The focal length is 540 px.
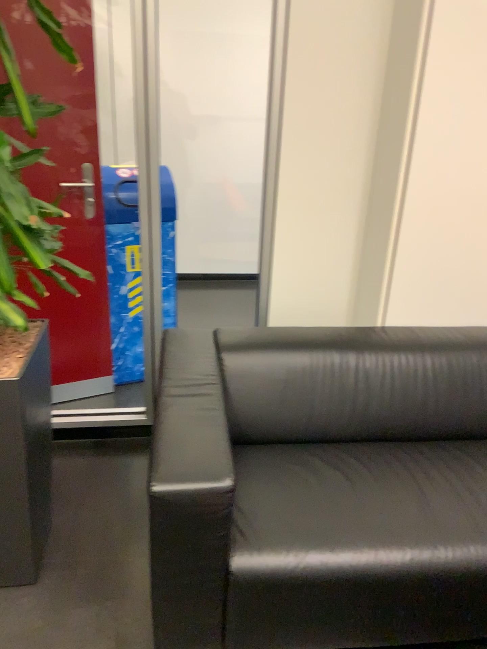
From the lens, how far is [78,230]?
7.92 feet

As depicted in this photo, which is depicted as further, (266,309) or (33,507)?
(266,309)

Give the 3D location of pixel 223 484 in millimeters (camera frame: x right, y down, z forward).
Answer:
(-42, 365, 1184)

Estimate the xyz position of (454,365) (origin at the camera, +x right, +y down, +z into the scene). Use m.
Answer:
(0.71, 0.16, 1.82)

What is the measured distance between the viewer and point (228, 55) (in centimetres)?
383

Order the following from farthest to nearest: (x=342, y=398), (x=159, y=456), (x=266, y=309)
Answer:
1. (x=266, y=309)
2. (x=342, y=398)
3. (x=159, y=456)

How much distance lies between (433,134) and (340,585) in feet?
4.55

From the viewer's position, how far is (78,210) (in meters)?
2.26

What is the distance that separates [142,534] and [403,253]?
134 centimetres

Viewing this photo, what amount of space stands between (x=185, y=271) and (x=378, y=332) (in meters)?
2.67

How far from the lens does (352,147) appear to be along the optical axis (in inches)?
79.4

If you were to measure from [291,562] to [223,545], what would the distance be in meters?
0.17

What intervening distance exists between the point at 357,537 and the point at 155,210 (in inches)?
52.0

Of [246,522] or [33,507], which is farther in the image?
[33,507]

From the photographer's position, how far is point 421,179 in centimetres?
182

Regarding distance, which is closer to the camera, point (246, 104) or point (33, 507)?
point (33, 507)

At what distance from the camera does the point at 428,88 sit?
67.1 inches

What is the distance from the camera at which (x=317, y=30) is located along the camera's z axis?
6.06 ft

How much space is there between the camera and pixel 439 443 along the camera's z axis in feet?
5.78

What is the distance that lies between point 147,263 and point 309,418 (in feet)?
2.82

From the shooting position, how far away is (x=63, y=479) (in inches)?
83.6

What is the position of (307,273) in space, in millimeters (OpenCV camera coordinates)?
(257, -174, 2162)

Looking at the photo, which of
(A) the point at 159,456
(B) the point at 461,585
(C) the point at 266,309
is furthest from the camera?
(C) the point at 266,309
